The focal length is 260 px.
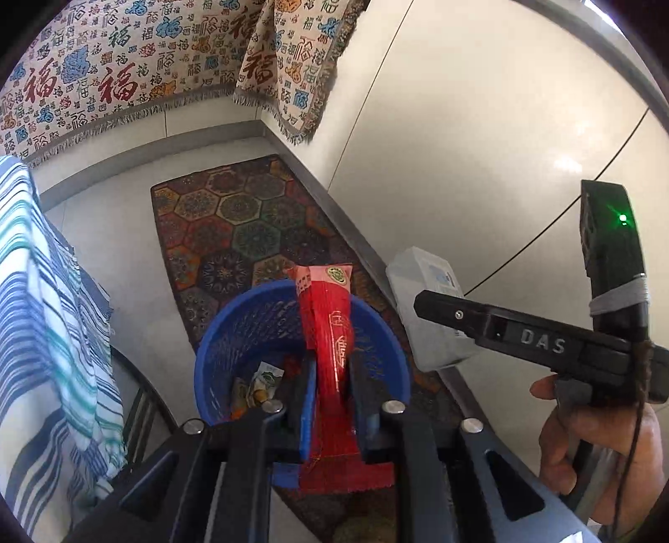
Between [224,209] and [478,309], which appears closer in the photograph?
[478,309]

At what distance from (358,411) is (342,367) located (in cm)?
3.9

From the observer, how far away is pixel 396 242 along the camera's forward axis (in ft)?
1.758

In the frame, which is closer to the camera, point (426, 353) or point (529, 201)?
point (426, 353)

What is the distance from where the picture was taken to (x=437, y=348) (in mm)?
157

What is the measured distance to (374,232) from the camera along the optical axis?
582mm

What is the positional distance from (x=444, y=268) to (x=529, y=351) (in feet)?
0.416

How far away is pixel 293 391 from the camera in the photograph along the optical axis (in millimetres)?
84

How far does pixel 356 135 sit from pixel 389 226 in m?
0.219

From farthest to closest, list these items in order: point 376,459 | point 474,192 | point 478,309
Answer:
point 474,192, point 478,309, point 376,459

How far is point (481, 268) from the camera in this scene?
15.09 inches

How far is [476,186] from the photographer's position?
0.335 meters

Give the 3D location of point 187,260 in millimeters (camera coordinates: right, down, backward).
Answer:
(-353, -66, -563)

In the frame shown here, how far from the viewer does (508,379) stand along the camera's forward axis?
39.5 centimetres

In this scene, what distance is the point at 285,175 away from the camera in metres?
0.814

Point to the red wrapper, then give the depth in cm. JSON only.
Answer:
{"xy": [330, 334], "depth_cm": 12.2}

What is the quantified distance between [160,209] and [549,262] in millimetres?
902

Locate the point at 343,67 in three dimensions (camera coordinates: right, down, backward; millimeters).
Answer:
(31, -490, -414)
